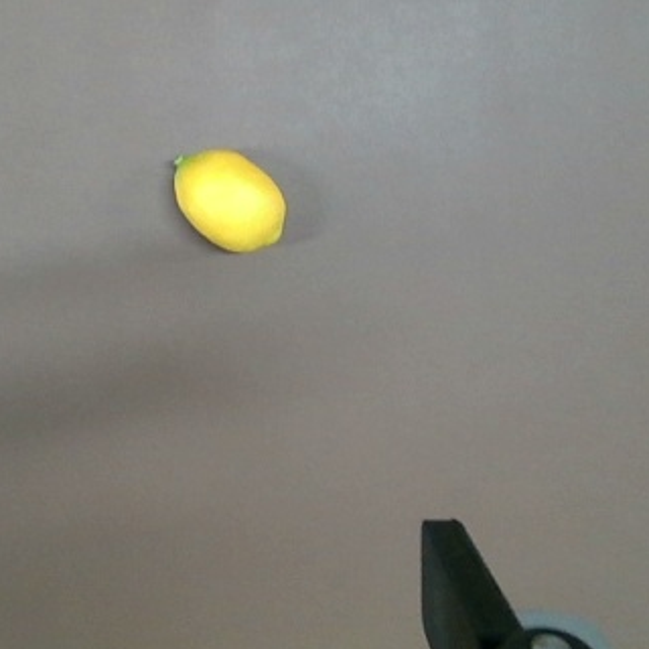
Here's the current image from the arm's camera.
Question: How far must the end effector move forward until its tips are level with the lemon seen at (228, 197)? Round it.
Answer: 0.40 meters

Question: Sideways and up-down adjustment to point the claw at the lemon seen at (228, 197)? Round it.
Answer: 0.00 meters right / 0.05 meters up

